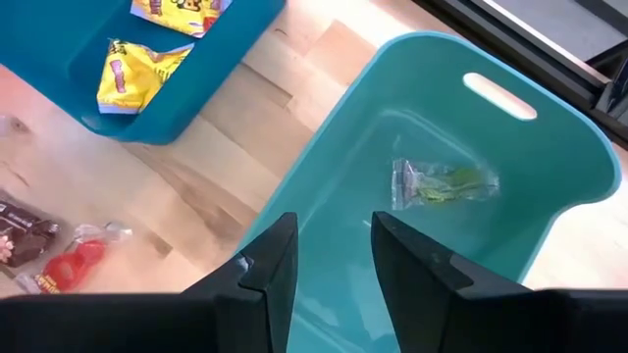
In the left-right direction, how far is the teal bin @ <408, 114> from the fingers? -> right: 0.061 metres
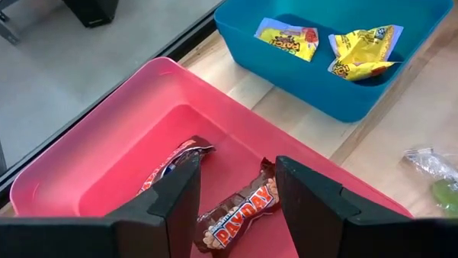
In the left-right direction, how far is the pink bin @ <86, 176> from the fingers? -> left: 0.153 metres
